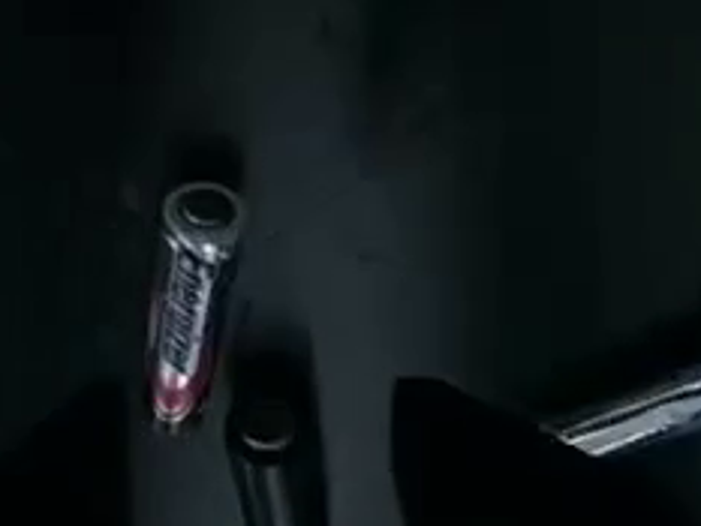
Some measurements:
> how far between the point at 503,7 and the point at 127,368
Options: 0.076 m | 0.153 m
0.076 m
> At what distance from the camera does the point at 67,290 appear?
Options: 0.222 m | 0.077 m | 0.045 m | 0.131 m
0.131 m
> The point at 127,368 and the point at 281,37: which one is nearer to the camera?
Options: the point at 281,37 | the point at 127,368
the point at 281,37
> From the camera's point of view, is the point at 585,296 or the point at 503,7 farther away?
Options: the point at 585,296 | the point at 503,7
the point at 585,296
